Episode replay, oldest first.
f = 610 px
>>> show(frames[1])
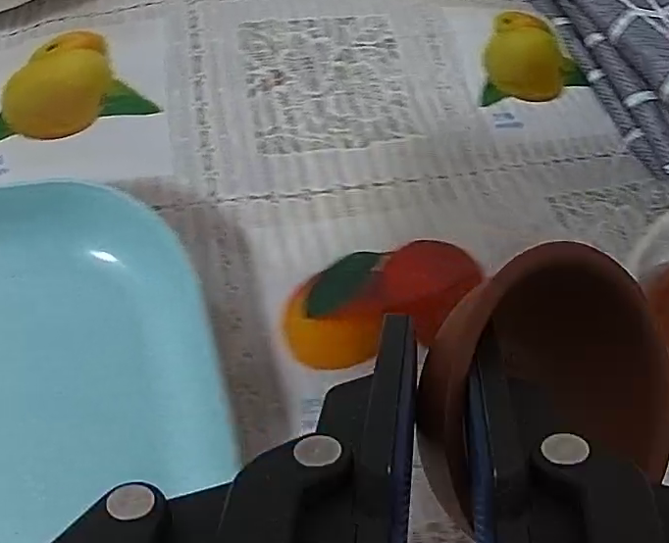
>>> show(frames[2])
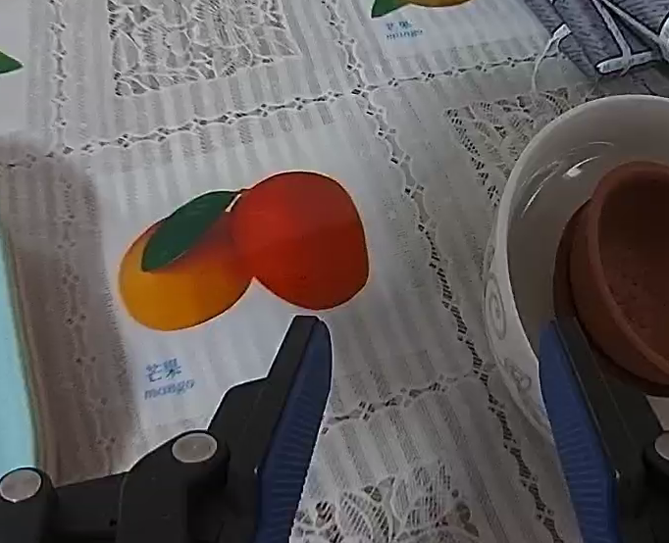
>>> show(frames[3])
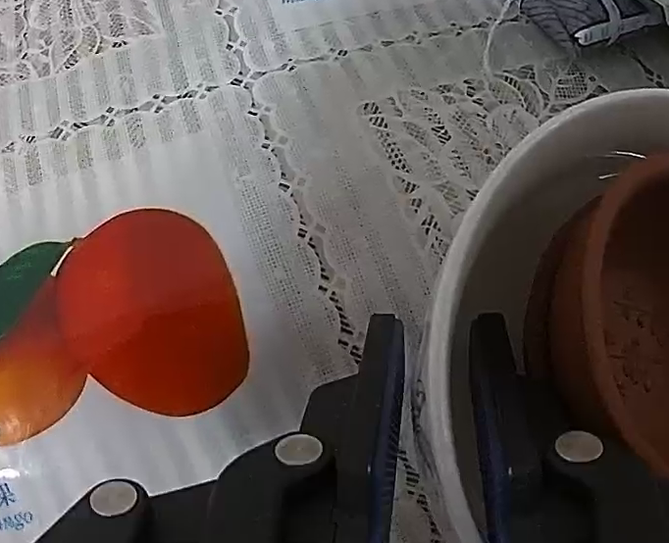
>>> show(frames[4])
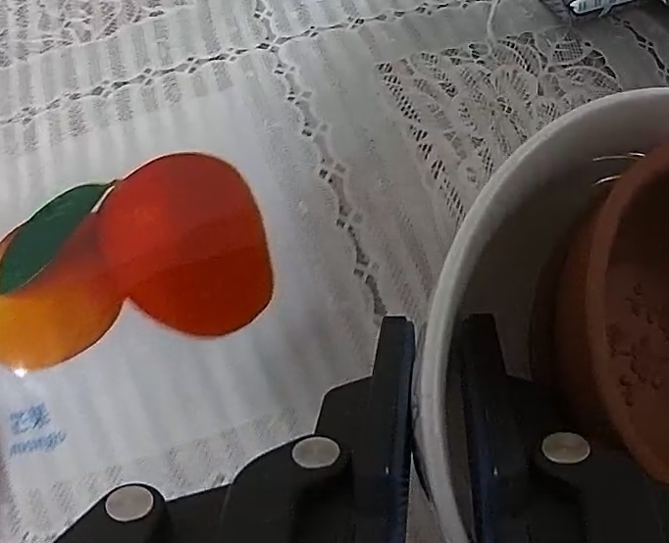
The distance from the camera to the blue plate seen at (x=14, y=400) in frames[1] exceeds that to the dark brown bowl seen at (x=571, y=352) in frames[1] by 58 millimeters.
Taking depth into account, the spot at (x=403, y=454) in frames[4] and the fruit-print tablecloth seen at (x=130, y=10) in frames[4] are 165 millimeters apart.
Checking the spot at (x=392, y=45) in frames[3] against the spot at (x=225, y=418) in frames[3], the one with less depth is the spot at (x=225, y=418) in frames[3].
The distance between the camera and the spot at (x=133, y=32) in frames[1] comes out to 276 millimeters.
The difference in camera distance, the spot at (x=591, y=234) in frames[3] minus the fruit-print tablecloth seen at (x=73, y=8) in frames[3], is -71 millimeters.
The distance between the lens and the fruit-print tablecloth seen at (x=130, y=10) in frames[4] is 178 millimeters.
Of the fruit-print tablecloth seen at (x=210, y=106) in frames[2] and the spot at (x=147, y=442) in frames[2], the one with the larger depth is the fruit-print tablecloth seen at (x=210, y=106) in frames[2].
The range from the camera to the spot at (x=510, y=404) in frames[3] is 88 millimeters.
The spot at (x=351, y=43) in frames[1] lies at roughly 296 millimeters from the camera.
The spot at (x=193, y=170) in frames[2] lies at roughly 214 millimeters from the camera.
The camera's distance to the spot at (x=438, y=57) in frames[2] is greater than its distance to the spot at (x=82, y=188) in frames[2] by 33 millimeters.
